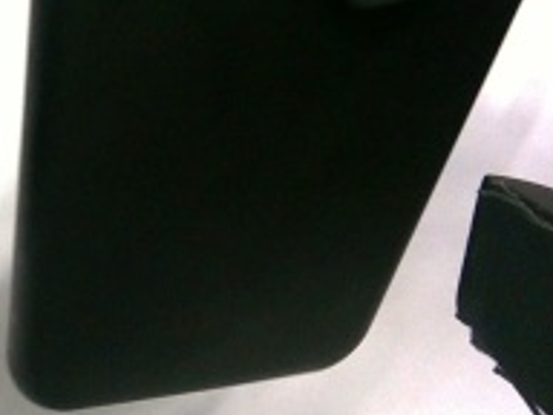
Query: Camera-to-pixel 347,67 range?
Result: 9.9 cm.
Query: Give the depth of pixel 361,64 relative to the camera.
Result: 10.0 cm.
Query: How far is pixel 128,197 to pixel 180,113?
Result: 1.6 cm.
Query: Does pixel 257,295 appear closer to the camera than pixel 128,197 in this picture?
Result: No.
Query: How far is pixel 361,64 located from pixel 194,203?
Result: 3.4 cm.
